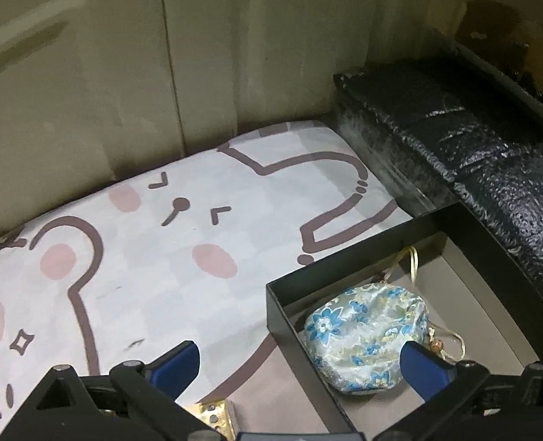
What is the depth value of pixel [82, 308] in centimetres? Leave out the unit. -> 25.6
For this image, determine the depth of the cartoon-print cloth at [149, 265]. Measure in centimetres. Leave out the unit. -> 28.7
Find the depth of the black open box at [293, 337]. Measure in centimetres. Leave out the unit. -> 18.4
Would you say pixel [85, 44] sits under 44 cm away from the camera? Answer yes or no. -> Yes
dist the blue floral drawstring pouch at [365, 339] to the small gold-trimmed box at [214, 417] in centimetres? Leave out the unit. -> 12.1
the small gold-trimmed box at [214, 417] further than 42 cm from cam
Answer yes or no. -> No
